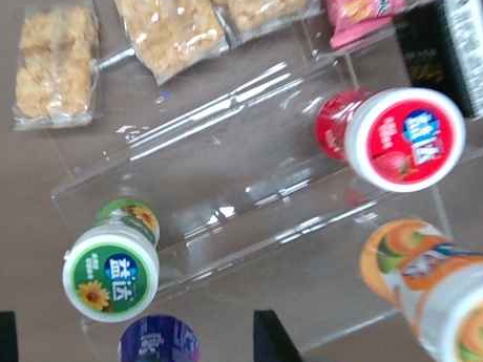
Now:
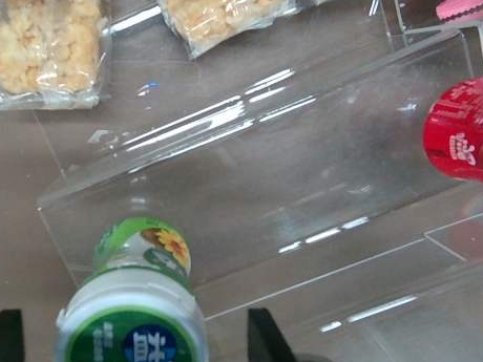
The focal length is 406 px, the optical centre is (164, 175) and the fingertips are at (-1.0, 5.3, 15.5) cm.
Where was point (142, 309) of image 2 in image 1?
[114, 245]
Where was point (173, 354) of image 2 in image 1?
[135, 272]
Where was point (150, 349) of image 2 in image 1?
[121, 269]
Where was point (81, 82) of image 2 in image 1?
[78, 107]
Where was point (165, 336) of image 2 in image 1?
[129, 260]
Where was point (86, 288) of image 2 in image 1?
[81, 236]
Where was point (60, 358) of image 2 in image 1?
[67, 277]
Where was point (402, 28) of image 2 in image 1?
[314, 53]
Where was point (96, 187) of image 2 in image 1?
[92, 179]
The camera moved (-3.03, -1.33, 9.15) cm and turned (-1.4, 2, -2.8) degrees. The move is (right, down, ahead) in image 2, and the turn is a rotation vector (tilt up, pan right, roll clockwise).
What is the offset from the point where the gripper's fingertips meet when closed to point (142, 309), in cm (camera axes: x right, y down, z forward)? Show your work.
Same point in image 1: (114, 245)
Lens distortion: small
With the camera's turn undone = (114, 245) rotated by (1.4, -2, 2.8) degrees = (97, 232)
Parallax in y = 232 - 309 = -77 px
Pixels from centre = 232 - 175 = 57 px
Depth = (focal length * move down - pixels from centre * move ahead) / parallax = (406 * (-1.33) - 57 * 9.15) / (-77) = (-539.98 - 521.55) / (-77) = -1061.53 / (-77) = 13.8 cm
Right of the camera = (x - centre x) * depth / focal length = (142 - 164) * 13.8 / 406 = -0.7 cm
Down from the camera = (y - centre y) * depth / focal length = (309 - 175) * 13.8 / 406 = 4.6 cm
Offset = (right, down, depth) - fingertips = (-0.7, 4.6, 13.8) - (-1.0, 5.3, 15.5) = (0.3, -0.7, -1.7) cm
Between the fingers? yes
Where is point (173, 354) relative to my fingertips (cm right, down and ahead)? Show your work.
Same point in image 1: (135, 272)
Lens distortion: small
With the camera's turn undone = (135, 272) rotated by (1.4, -2, 2.8) degrees = (116, 260)
Parallax in y = 260 - 354 = -94 px
Pixels from centre = 260 - 175 = 85 px
Depth = (focal length * move down - pixels from centre * move ahead) / parallax = (406 * (-1.33) - 85 * 9.15) / (-94) = (-539.98 - 777.75) / (-94) = -1317.73 / (-94) = 14.0 cm
Right of the camera = (x - centre x) * depth / focal length = (173 - 164) * 14.0 / 406 = 0.3 cm
Down from the camera = (y - centre y) * depth / focal length = (354 - 175) * 14.0 / 406 = 6.2 cm
Offset = (right, down, depth) - fingertips = (0.3, 6.2, 14.0) - (-1.0, 5.3, 15.5) = (1.3, 0.9, -1.5) cm
Between the fingers? yes
